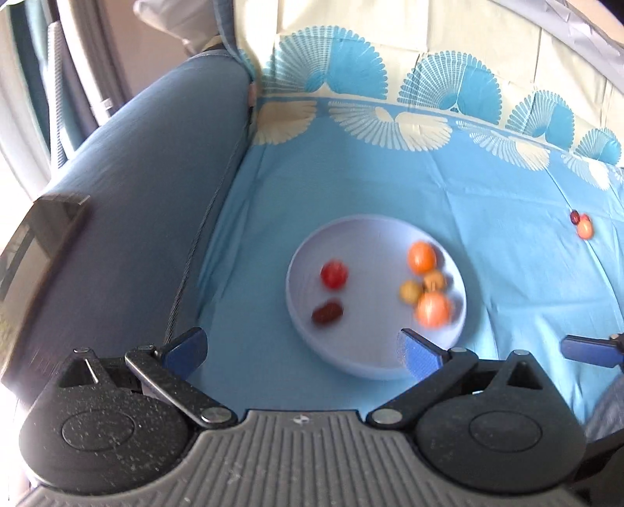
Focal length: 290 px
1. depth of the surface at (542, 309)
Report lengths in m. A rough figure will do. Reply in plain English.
Around 0.28 m.
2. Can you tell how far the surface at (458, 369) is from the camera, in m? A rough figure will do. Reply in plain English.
Estimated at 0.08 m.
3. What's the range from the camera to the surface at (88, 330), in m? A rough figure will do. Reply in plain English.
0.16 m from the camera.
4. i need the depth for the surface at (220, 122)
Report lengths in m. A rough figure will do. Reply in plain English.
0.39 m.
